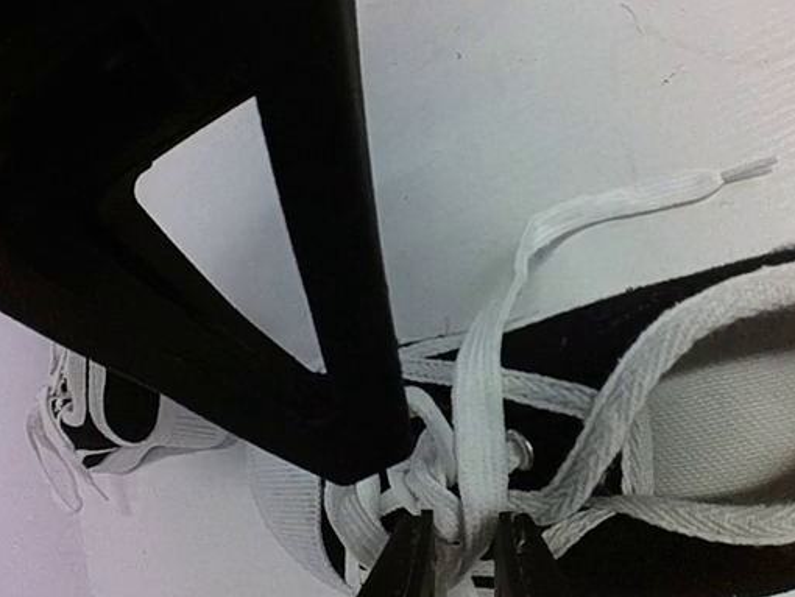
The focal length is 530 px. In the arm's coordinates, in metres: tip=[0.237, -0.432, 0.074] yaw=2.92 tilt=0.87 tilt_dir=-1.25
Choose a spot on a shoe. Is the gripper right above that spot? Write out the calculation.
Shoe: at (745, 429)
Spot straight below the gripper: (472, 531)
Offset right in the picture ≈ 0.048 m
Offset up in the picture ≈ 0.017 m
Picture right, in the arm's axes = (cos(yaw), sin(yaw)) = (cos(2.92), sin(2.92)) = (-0.976, 0.220)
Picture up, in the arm's axes = (-sin(yaw), cos(yaw)) = (-0.220, -0.976)
Move = offset right · picture right + offset up · picture up = 0.048 · (-0.976, 0.220) + 0.017 · (-0.220, -0.976) = (-0.051, -0.006) m
New position = tip + move = (0.237, -0.432) + (-0.051, -0.006) = (0.186, -0.438) m
Distance to move = √((-0.051)² + (-0.006)²) = 0.051 m
Lined up (within 0.02 m)? 0.051 ≥ 0.02, so no
